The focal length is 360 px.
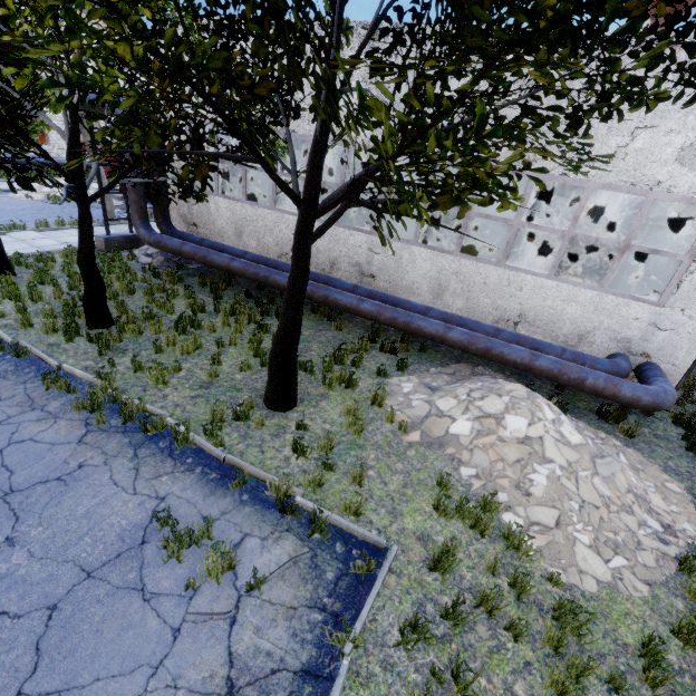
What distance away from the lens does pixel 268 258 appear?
12509mm

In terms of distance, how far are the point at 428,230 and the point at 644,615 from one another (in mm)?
10383

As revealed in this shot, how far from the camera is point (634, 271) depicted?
15171 millimetres

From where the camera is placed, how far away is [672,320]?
29.8ft

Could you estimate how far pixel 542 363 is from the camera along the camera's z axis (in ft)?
28.7

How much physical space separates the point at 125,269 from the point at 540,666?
45.9 ft

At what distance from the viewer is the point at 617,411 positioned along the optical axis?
922 cm

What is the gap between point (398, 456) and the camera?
6841 millimetres

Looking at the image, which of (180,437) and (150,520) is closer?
(150,520)

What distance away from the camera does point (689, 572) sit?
5.53 m

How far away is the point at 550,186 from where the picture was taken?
18.5 m

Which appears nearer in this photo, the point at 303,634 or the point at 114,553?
the point at 303,634

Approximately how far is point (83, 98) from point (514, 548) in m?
8.16

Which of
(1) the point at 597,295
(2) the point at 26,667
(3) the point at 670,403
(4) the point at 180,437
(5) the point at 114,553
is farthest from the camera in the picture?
(1) the point at 597,295

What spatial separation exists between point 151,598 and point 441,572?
146 inches

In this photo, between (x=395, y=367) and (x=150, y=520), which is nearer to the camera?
(x=150, y=520)

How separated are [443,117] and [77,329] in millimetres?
9128

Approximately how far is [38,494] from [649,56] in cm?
857

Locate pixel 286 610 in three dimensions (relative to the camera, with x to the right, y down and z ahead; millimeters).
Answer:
(-748, 3168, 4278)

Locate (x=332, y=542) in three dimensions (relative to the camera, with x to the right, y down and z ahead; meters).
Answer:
(-0.22, 2.81, 5.12)

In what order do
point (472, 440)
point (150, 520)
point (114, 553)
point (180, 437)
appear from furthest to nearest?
point (472, 440) > point (180, 437) > point (150, 520) > point (114, 553)

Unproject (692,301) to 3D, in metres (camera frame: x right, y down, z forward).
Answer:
(8.38, -1.13, 8.79)

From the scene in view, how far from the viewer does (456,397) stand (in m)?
7.93
